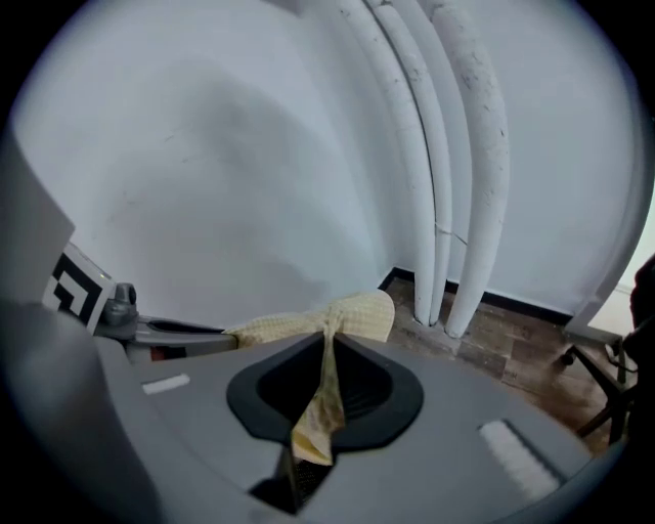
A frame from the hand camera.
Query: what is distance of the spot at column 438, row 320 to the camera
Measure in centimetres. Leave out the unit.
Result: 61.2
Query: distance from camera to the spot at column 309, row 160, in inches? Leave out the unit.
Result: 17.9
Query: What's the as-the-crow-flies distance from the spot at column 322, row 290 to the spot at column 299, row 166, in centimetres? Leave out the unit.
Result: 44.8
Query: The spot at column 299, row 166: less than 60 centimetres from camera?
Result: yep
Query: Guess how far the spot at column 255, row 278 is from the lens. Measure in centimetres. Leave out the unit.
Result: 41.9
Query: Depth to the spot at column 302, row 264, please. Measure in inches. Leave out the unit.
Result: 20.2
